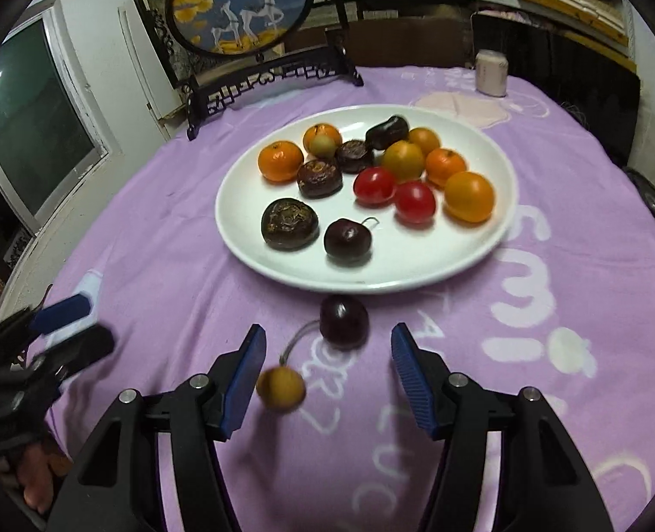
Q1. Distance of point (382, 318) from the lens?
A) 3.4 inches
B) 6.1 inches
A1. B

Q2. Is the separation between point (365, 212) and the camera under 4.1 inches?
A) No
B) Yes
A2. A

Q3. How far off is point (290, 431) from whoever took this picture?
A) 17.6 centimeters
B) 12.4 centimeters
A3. B

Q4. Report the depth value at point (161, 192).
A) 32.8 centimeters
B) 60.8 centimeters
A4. A

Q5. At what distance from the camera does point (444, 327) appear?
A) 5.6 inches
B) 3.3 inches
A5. A

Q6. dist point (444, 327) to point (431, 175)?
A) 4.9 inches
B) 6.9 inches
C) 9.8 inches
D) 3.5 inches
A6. A

